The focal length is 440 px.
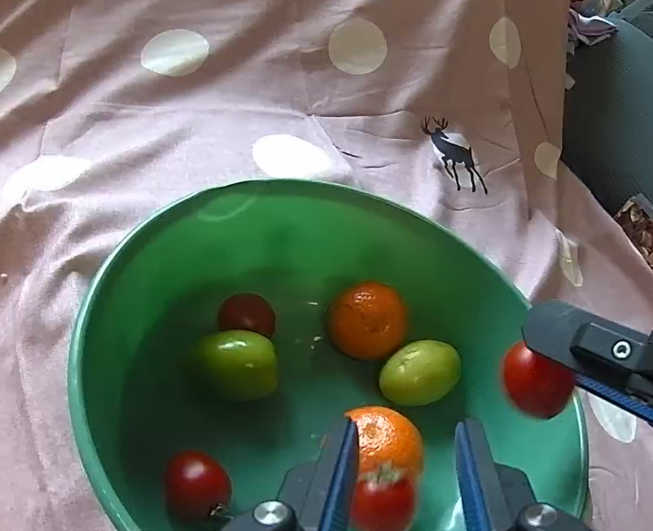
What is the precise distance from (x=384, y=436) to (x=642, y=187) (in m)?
0.56

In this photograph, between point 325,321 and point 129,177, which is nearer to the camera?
point 325,321

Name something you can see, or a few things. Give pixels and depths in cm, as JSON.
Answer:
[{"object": "mandarin", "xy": [392, 437], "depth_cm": 16.7}, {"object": "blurred red tomato", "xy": [383, 505], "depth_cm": 14.3}, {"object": "green bowl", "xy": [84, 355], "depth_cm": 11.9}, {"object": "snack packet", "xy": [649, 233], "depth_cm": 45.2}]

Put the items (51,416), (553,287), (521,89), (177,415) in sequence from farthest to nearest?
(521,89), (553,287), (177,415), (51,416)

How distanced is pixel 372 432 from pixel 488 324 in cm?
9.2

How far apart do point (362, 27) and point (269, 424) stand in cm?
42.8

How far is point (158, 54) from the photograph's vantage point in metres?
0.37

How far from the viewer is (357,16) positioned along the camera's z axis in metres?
0.45

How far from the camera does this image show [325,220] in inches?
9.08

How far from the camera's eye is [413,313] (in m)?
0.24

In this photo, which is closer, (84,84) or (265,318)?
(265,318)

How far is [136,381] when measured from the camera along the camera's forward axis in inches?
6.90

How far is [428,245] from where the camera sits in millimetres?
231

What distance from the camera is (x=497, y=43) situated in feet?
1.51

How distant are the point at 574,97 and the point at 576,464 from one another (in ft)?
2.04

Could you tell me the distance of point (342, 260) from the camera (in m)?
0.25

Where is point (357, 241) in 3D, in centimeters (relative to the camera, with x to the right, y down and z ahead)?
(1.7, -1.3, 24.0)

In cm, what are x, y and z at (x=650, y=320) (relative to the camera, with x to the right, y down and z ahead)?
(39.9, 5.9, 43.5)
